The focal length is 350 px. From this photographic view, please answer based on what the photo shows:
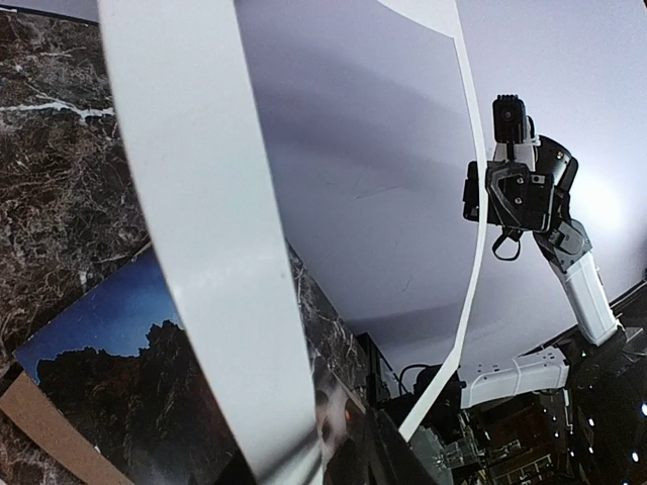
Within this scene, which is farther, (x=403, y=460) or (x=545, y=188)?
(x=545, y=188)

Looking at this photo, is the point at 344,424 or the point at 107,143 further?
the point at 344,424

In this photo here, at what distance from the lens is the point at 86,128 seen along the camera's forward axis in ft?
0.843

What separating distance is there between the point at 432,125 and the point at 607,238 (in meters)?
0.485

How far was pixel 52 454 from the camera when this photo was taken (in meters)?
0.117

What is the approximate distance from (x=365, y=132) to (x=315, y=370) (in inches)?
15.69

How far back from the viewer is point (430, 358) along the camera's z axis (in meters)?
0.745

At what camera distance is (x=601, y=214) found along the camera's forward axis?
56.7cm

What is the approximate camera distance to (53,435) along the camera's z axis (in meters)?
0.123

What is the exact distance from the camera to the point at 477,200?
1.183ft

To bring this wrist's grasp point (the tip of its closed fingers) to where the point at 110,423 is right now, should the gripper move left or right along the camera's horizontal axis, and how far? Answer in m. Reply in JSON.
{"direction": "left", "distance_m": 0.122}

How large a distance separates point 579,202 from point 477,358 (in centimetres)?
42.0

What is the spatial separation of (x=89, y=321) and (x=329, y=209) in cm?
49.6

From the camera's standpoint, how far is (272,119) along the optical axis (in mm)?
589

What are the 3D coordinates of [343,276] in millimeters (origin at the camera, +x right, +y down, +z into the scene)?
(56, 64, 682)

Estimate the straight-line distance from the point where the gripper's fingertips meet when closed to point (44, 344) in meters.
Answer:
0.161

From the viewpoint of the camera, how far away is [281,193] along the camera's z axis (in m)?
0.632

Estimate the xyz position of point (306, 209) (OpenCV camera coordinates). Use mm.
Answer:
(-15, -63, 639)

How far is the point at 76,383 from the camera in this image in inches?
6.01

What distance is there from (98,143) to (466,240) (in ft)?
2.038

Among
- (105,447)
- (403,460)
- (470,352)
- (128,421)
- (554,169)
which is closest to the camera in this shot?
(403,460)

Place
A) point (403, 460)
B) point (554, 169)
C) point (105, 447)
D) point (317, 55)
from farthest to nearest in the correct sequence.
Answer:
point (317, 55) > point (554, 169) > point (105, 447) > point (403, 460)

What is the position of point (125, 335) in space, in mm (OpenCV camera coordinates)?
(-128, 62, 205)

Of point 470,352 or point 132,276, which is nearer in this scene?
point 132,276

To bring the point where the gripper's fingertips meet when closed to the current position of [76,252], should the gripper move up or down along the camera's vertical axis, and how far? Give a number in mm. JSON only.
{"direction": "up", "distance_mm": 48}

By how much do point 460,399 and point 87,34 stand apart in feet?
2.356

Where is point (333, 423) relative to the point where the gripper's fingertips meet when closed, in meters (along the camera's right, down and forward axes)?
(0.020, 0.169, 0.298)
